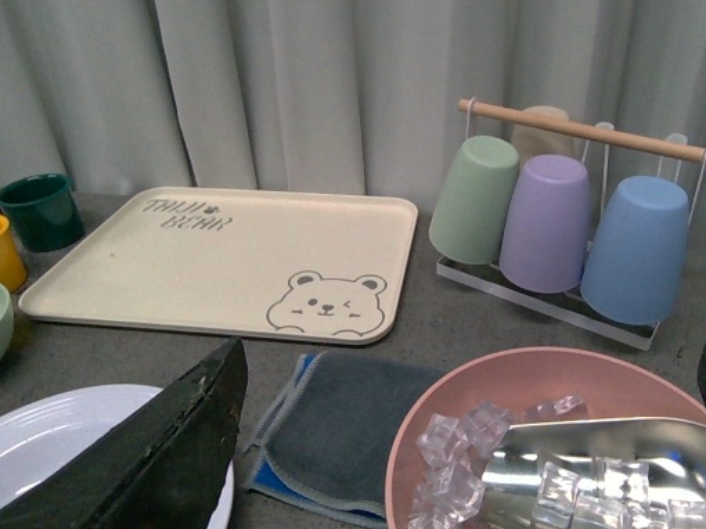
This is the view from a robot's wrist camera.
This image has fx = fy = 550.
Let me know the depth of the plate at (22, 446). 395 mm
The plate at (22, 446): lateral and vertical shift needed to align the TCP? left: 293 mm, then down: 264 mm
